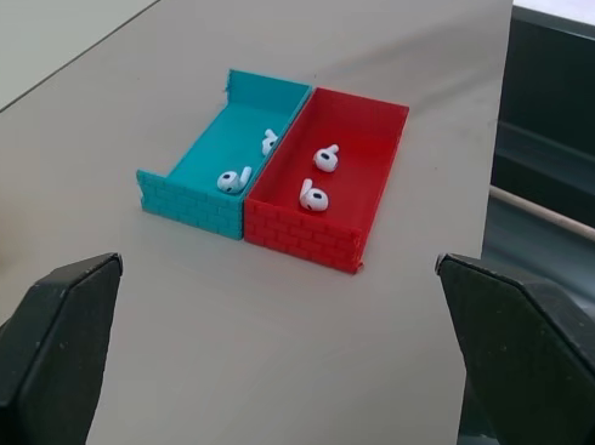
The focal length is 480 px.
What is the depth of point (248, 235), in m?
0.293
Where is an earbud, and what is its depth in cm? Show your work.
Location: (313, 199)
Edge pixels: (301, 189), (325, 210)
Size in the image = sqrt((325 - 301)^2 + (210 - 189)^2) = 32 px
Actual size ≈ 2.1 cm
Depth = focal length * actual size / size in the image = 480 * 2.1 / 32 = 31.5 cm
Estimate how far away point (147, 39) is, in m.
0.487
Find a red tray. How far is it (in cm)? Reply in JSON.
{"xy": [364, 126], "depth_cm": 37.1}
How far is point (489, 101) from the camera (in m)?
0.412
